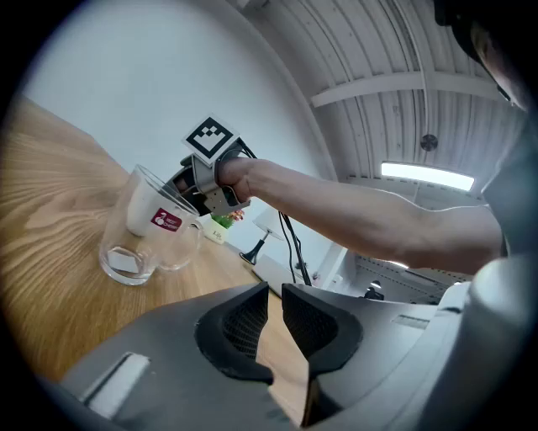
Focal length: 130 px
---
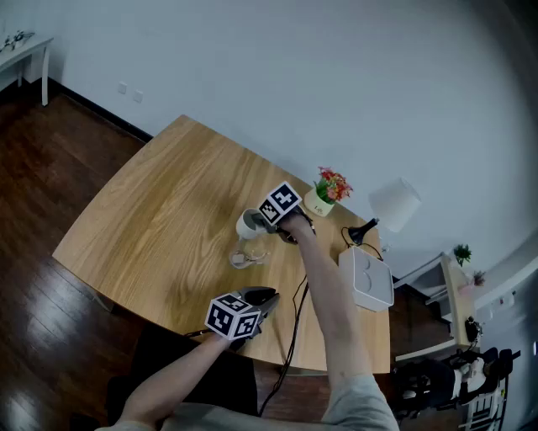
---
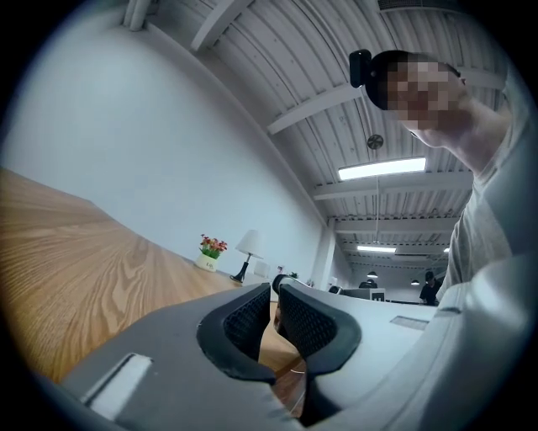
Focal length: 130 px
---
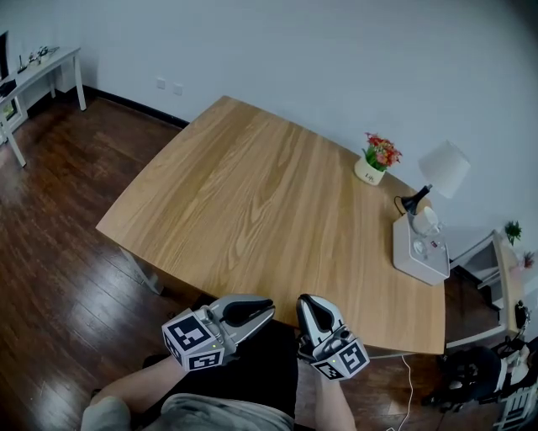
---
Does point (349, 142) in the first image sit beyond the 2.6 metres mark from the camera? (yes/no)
no
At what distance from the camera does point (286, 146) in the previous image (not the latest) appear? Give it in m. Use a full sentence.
The camera sees point (286, 146) in the previous image (not the latest) at a depth of 2.05 metres.
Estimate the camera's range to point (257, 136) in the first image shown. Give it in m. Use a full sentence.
Point (257, 136) in the first image shown sits 1.14 metres from the camera.
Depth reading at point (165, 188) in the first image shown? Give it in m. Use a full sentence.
Looking through the camera, point (165, 188) in the first image shown is about 0.17 metres away.
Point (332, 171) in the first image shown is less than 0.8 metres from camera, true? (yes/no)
no
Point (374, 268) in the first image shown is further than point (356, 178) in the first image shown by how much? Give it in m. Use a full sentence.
Along the optical axis, point (374, 268) in the first image shown is offset behind point (356, 178) in the first image shown by 1.00 metres.
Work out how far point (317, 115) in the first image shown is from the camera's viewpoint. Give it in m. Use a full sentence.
The z-distance from the camera to point (317, 115) in the first image shown is 1.46 metres.
